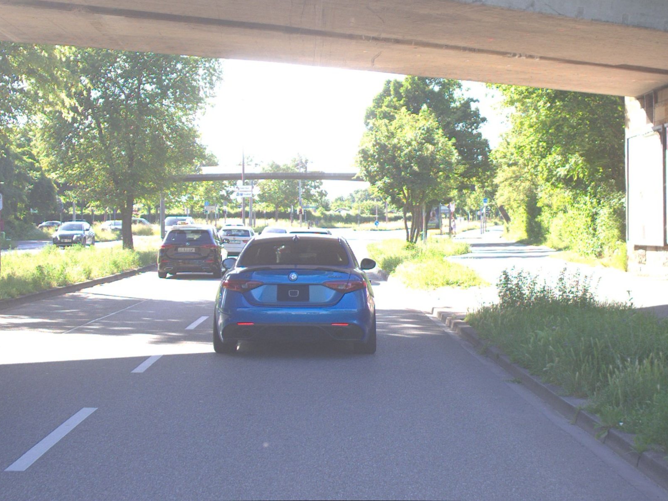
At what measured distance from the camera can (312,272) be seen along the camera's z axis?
1545cm

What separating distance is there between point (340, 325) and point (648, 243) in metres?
21.7

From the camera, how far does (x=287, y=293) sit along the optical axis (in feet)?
50.5

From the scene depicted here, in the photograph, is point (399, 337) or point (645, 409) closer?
point (645, 409)

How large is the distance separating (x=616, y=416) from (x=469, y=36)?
1500cm

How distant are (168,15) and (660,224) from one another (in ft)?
54.6

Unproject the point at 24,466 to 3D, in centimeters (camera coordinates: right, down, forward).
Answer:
(-195, 134, 898)

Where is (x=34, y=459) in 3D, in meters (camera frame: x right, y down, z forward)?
(-1.90, 1.32, 9.10)

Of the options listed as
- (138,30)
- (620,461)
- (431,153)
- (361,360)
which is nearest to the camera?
(620,461)

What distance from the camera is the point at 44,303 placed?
26.5 metres

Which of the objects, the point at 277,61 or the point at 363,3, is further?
the point at 277,61

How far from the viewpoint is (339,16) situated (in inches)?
844

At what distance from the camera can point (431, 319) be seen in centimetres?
2321

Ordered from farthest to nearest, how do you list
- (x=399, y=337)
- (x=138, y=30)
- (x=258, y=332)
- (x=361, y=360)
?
(x=138, y=30), (x=399, y=337), (x=361, y=360), (x=258, y=332)

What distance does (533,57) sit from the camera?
2726cm

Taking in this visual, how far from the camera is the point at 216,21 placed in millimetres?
22120

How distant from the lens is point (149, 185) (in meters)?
54.4

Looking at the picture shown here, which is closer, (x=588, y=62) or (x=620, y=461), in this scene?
(x=620, y=461)

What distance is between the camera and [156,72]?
53.3 meters

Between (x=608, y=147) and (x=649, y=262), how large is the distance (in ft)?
31.3

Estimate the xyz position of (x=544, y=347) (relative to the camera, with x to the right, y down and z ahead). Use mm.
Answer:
(2107, 967, 14339)

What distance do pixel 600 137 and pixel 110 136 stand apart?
1919 cm

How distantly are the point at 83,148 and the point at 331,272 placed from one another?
38309 millimetres
